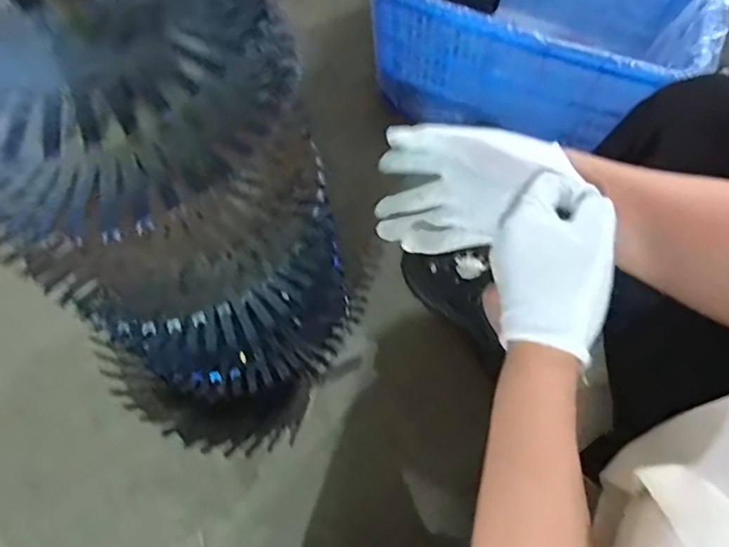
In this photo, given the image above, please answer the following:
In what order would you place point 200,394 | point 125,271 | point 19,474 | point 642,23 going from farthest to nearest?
point 642,23
point 19,474
point 200,394
point 125,271

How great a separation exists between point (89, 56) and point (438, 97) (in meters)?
0.640

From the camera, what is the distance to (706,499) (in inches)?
9.42

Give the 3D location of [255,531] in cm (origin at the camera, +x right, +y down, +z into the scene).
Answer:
(-12.3, 30.3, 72.5)

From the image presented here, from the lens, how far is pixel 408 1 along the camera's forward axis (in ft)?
2.524

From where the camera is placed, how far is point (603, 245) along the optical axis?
1.017 ft

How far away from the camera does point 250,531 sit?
0.725 m

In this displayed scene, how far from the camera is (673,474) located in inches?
10.93

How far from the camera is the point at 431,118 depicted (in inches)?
36.34

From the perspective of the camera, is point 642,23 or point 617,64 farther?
point 642,23

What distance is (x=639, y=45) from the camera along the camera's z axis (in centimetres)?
99.7

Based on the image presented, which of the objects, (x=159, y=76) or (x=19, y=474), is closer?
(x=159, y=76)

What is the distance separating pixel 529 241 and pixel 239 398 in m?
0.422

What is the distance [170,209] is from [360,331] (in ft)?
1.320

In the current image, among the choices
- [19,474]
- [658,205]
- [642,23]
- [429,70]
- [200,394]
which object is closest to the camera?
[658,205]

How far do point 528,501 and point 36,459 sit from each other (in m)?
0.692

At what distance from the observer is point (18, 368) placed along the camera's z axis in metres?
0.803

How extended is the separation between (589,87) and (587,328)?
55.4 centimetres

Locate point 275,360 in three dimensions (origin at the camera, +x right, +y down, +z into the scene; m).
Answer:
(-0.094, 0.092, 0.649)

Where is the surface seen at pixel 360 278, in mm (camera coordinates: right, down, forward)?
(-2, 4, 842)

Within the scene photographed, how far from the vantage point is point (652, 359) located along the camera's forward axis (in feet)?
1.735

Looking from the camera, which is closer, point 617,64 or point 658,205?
point 658,205

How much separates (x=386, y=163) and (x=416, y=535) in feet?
1.487
